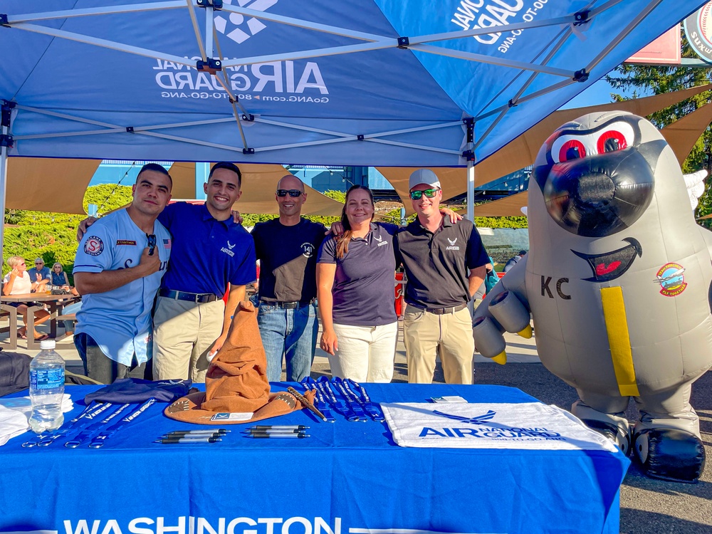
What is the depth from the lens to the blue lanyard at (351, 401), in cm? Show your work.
Edge pixels: (335, 376), (366, 420)
Real span across the view ~ 20.7 cm
Span in the image = sqrt((366 - 335)**2 + (420 - 376)**2) = 54 px
Focal length ~ 500 px
Depth = focal length * real span / span in the image = 500 * 20.7 / 54 = 191.7 cm
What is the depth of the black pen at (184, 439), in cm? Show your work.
Edge pixels: (155, 441), (221, 439)
Real span across the view ~ 19.4 cm
Span in the image = sqrt((221 - 155)**2 + (441 - 439)**2) = 66 px
Depth = focal length * real span / span in the image = 500 * 19.4 / 66 = 147.0 cm
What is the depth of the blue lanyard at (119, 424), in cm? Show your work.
Edge pixels: (90, 448), (151, 398)
Real span across the view ~ 25.4 cm
Span in the image = sqrt((151 - 90)**2 + (448 - 398)**2) = 79 px
Depth = focal length * real span / span in the image = 500 * 25.4 / 79 = 160.8 cm
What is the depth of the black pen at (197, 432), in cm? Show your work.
Edge pixels: (167, 432), (227, 432)
Real span across the view ~ 18.7 cm
Span in the image = 227 - 167 = 60 px
Depth = focal length * real span / span in the image = 500 * 18.7 / 60 = 155.8 cm
